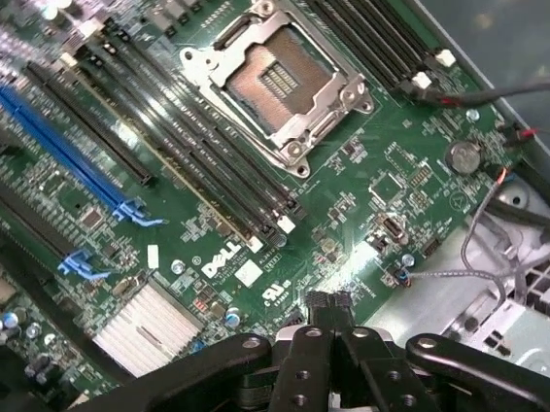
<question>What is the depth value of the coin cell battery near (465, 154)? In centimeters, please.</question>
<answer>Approx. 24.0 centimeters.</answer>
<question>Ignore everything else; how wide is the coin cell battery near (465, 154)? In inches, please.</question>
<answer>Approx. 0.9 inches.</answer>
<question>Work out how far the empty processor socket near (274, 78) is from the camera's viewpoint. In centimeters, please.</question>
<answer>Approx. 22.7 centimeters.</answer>
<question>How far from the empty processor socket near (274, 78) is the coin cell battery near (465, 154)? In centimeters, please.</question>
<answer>Approx. 12.8 centimeters.</answer>
